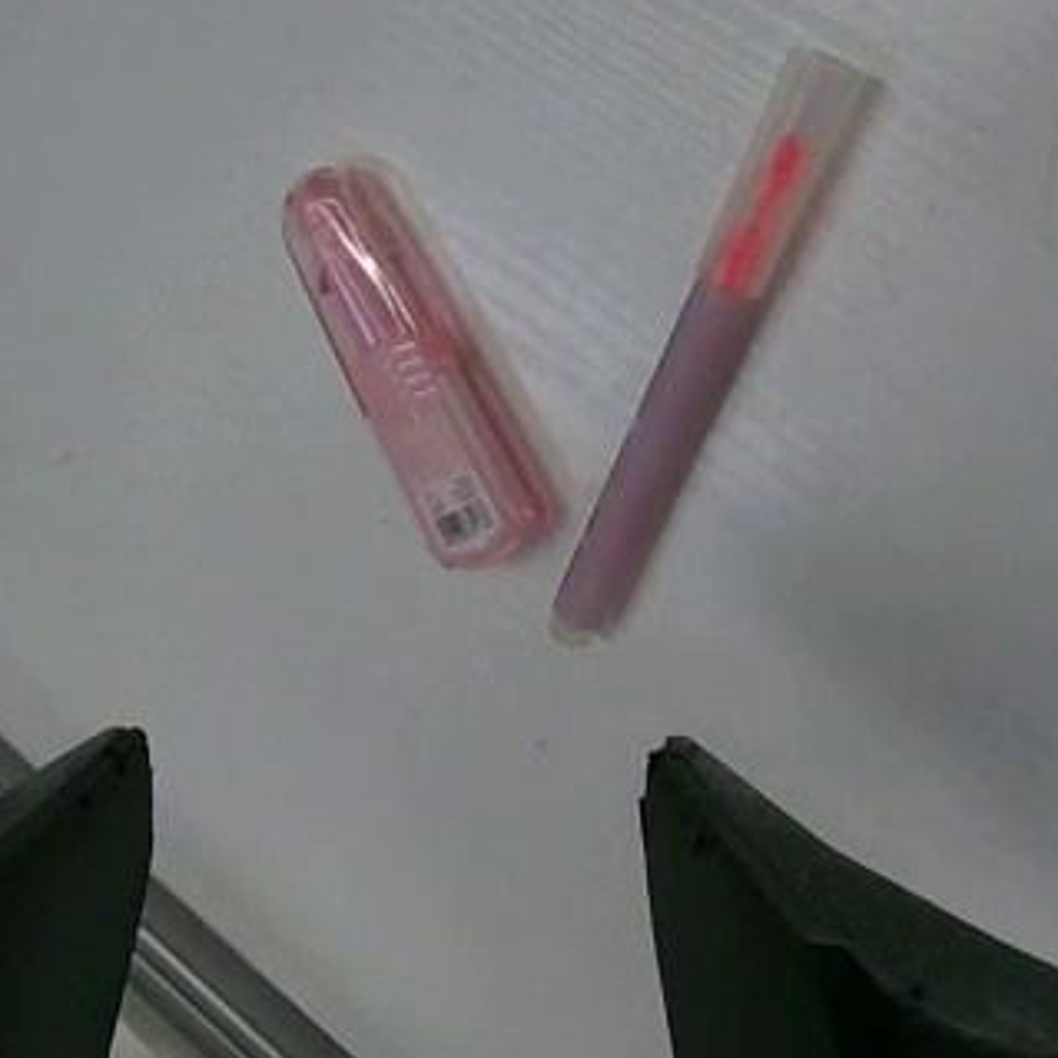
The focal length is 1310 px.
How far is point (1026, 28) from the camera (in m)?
0.190
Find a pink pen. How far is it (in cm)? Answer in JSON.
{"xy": [817, 104], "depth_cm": 20.5}
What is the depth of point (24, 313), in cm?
32.6
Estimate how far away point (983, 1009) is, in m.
0.073
